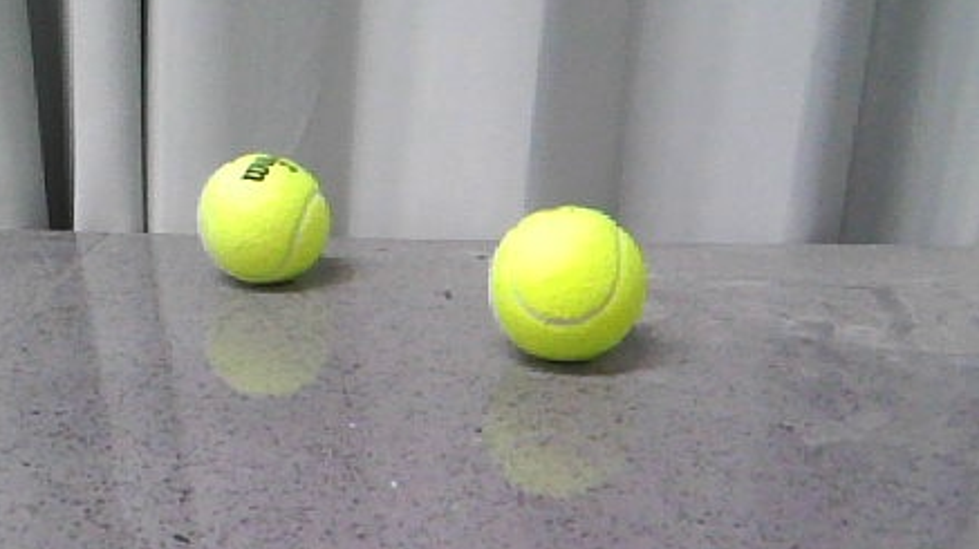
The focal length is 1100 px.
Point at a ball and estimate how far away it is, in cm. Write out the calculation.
Position in the image: (565, 283)
Opposite edges: (489, 284), (648, 284)
Size in the image = 648 - 489 = 159 px
Actual size ≈ 6.7 cm
Depth = focal length · actual size / size in the image = 1100 · 6.7 / 159 = 46.4 cm
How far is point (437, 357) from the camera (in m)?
0.484
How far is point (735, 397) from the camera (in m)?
0.447
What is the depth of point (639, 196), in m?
0.691
